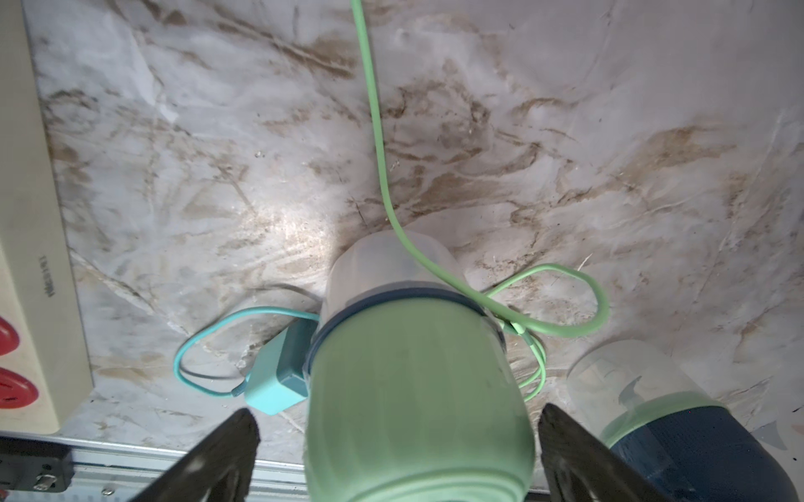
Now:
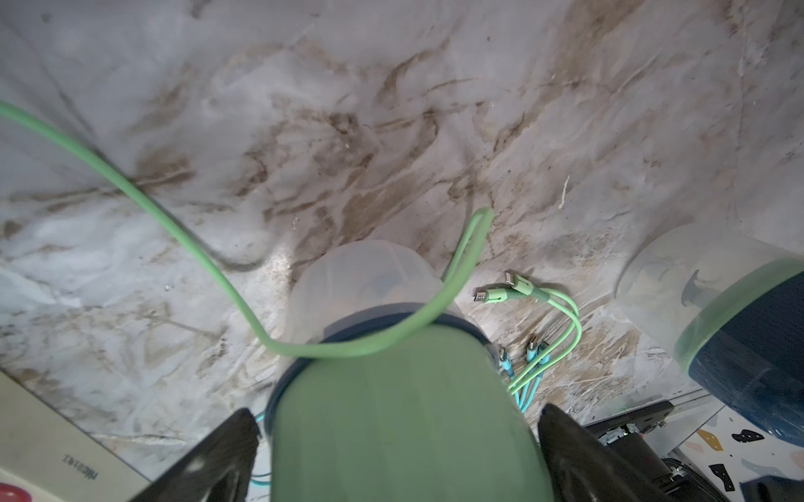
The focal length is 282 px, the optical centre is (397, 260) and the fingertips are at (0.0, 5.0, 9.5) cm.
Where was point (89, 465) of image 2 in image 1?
[53, 280]
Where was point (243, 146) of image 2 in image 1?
[402, 82]
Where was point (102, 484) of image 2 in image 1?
[51, 308]
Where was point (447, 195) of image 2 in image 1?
[509, 215]
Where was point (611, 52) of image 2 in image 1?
[661, 181]
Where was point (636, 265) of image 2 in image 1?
[594, 356]
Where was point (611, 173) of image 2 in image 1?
[616, 270]
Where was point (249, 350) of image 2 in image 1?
[280, 253]
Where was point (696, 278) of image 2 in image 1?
[637, 383]
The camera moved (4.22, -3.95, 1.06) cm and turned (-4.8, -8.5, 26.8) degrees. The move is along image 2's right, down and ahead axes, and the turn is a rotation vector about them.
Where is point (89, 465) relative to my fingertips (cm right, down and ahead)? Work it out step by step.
In image 1: (53, 280)
Lens distortion: small
With the camera's turn undone = (53, 280) rotated by (4.8, 8.5, -26.8) degrees = (178, 376)
Disparity in x = 178 - 89 = 89 px
Pixels from centre = 178 - 397 = -219 px
Depth = (focal length * move right - pixels from centre * move ahead) / disparity = (282 * 4.22 - (-219) * 1.06) / 89 = (1190.04 - (-232.14)) / 89 = 1422.18 / 89 = 16.0 cm
Right of the camera: about -17.5 cm
Down from the camera: about 10.9 cm
From the fingertips = (right, down, depth) - fingertips = (-17.5, 10.9, 16.0) - (0.0, 5.0, 9.5) = (-17.5, 5.9, 6.5) cm
Would closing now pinch that exact spot? no
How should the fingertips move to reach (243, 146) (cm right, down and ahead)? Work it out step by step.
In image 1: (402, 82)
Lens distortion: small
With the camera's turn undone = (402, 82) rotated by (4.8, 8.5, -26.8) degrees = (353, 58)
Disparity in x = 353 - 243 = 110 px
Pixels from centre = 353 - 397 = -44 px
Depth = (focal length * move right - pixels from centre * move ahead) / disparity = (282 * 4.22 - (-44) * 1.06) / 110 = (1190.04 - (-46.64)) / 110 = 1236.68 / 110 = 11.2 cm
Right of the camera: about -6.0 cm
Down from the camera: about -4.3 cm
From the fingertips = (right, down, depth) - fingertips = (-6.0, -4.3, 11.2) - (0.0, 5.0, 9.5) = (-6.0, -9.3, 1.7) cm
Would closing now pinch that exact spot? no
